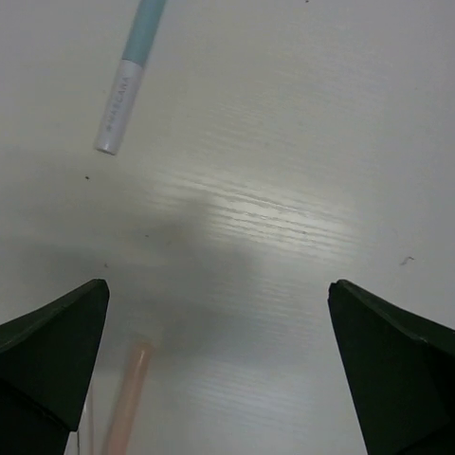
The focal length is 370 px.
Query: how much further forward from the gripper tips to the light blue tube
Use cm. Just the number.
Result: 13.8
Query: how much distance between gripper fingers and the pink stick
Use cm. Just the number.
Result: 13.6
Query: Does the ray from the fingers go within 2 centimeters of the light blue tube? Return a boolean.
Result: false
